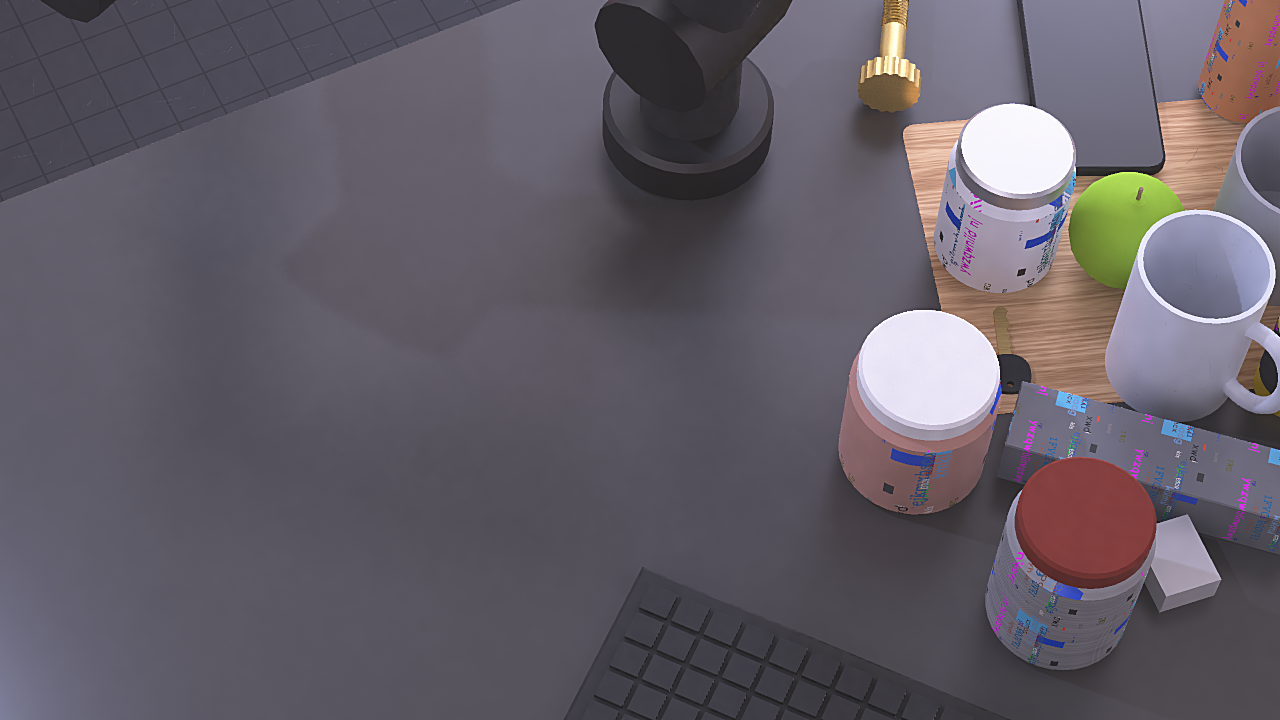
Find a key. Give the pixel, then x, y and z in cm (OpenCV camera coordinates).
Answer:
(1008, 360), at (21.4, 0.0, 148.9)

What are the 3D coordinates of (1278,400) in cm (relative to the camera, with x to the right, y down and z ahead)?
(35.3, 2.2, 142.0)

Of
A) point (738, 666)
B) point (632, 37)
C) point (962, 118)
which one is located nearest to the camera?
point (738, 666)

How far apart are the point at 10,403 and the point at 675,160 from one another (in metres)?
0.41

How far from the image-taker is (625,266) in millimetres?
1524

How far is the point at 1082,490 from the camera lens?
1324mm

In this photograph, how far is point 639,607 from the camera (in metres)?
1.39

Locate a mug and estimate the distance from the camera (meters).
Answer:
[1180,346], 1.409 meters

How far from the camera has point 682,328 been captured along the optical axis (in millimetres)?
1501

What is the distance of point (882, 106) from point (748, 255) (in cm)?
13.8

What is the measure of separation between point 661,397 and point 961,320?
18.6 cm

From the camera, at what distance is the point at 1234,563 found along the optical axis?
1.43 m

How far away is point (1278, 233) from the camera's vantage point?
146.1 centimetres

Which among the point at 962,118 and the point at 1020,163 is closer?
the point at 1020,163

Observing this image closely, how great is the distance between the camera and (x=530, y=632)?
4.575 ft

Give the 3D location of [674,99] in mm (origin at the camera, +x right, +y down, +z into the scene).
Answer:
(20, -149, 1473)

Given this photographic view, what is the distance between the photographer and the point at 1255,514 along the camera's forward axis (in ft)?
4.60

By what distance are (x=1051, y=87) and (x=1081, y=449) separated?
0.909 feet

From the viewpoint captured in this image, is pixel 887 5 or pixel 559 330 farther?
pixel 887 5
